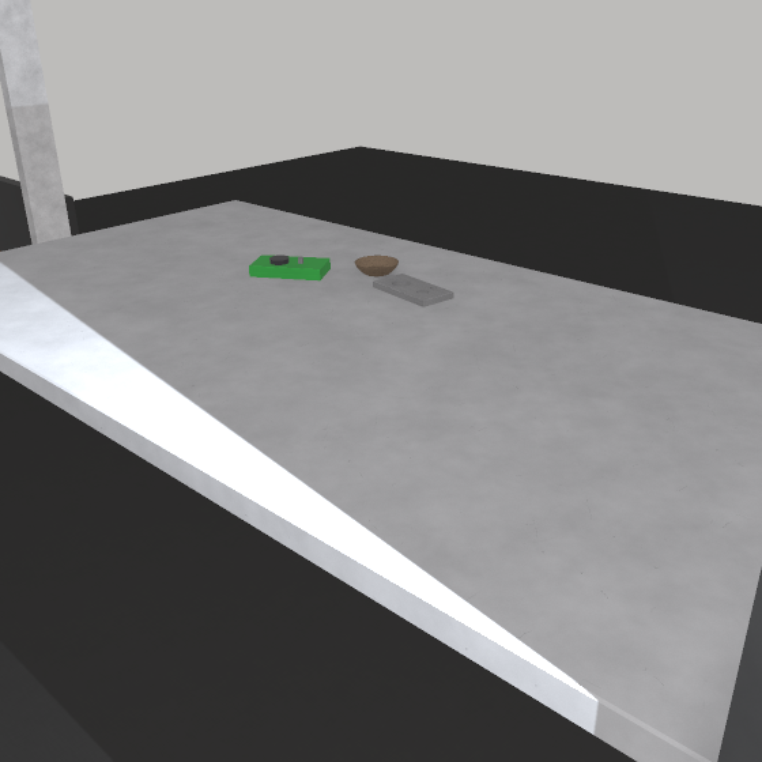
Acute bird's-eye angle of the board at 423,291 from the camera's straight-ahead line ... 38°
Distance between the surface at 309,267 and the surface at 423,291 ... 0.18 m
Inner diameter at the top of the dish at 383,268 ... 0.06 m
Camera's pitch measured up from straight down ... 65°
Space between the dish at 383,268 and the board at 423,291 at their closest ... 0.02 m
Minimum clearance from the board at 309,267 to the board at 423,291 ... 0.08 m
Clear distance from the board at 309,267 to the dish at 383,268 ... 0.04 m
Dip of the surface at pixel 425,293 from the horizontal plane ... 1°
